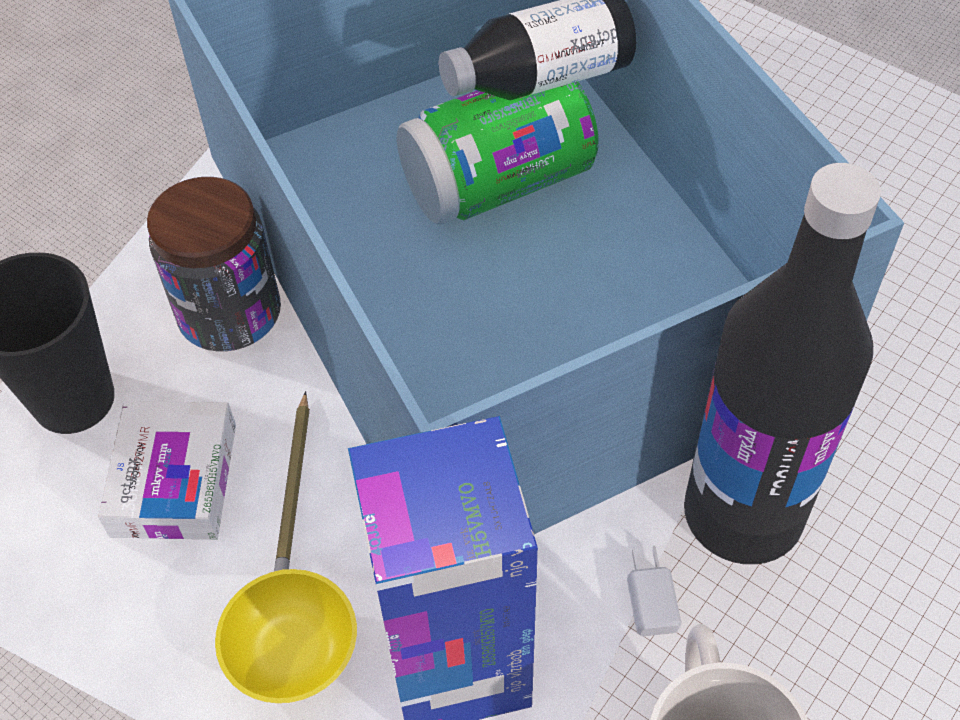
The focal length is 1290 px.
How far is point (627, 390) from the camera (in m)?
0.72
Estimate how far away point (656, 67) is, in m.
0.91
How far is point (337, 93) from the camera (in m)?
1.00
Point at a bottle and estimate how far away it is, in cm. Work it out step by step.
Location: (785, 381)
Edge pixels: (722, 335), (860, 390)
Size in pixels = √((860 − 722)² + (390 − 335)²) = 149 px
Real size ≈ 7.4 cm
Distance = focal length × real size ÷ size in pixels = 1290 × 7.4 ÷ 149 = 64.1 cm
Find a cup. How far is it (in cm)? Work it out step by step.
Location: (61, 366)
Edge pixels: (24, 253), (69, 433)
Size in pixels = √((69 − 24)² + (433 − 253)²) = 186 px
Real size ≈ 12.3 cm
Distance = focal length × real size ÷ size in pixels = 1290 × 12.3 ÷ 186 = 85.3 cm
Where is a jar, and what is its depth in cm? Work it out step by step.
Location: (214, 263)
Edge pixels: (187, 180), (242, 347)
Size in pixels = √((242 − 187)² + (347 − 180)²) = 176 px
Real size ≈ 12.0 cm
Distance = focal length × real size ÷ size in pixels = 1290 × 12.0 ÷ 176 = 88.0 cm
